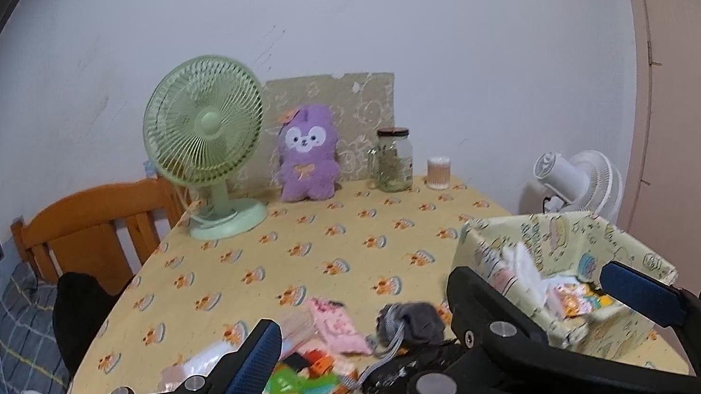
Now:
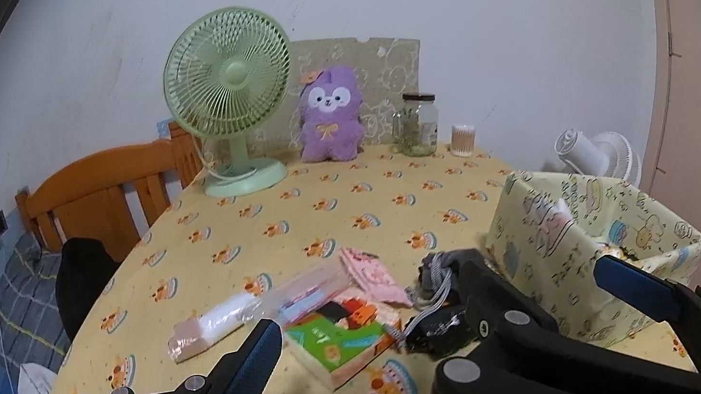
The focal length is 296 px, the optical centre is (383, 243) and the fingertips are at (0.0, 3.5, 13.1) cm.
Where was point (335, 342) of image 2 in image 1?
[297, 390]
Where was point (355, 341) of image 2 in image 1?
[314, 389]
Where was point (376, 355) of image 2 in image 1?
out of view
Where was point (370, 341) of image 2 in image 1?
[327, 390]
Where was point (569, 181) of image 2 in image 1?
[530, 223]
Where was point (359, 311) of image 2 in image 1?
[319, 362]
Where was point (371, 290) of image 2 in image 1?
[331, 342]
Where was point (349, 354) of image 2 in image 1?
out of view
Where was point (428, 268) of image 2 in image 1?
[384, 320]
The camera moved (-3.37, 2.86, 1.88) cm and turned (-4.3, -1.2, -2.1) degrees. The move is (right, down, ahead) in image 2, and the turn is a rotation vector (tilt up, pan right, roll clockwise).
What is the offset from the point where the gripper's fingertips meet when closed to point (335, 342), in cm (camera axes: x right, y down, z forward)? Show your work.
In image 1: (297, 390)
Lens distortion: too large to triangulate
Depth by eye: about 19.1 cm
Right of the camera: about -3.3 cm
Down from the camera: about 6.7 cm
From the fingertips = (right, down, depth) - fingertips = (-3.3, 6.7, 19.1) - (0.0, 3.5, 13.1) = (-3.3, 3.2, 6.0) cm
Between the fingers? no
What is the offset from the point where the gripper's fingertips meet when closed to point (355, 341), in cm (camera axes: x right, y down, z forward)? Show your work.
In image 1: (314, 389)
Lens distortion: too large to triangulate
Depth by eye: about 19.3 cm
Right of the camera: about -1.9 cm
Down from the camera: about 6.7 cm
From the fingertips = (right, down, depth) - fingertips = (-1.9, 6.7, 19.3) - (0.0, 3.5, 13.1) = (-1.9, 3.2, 6.2) cm
Between the fingers? no
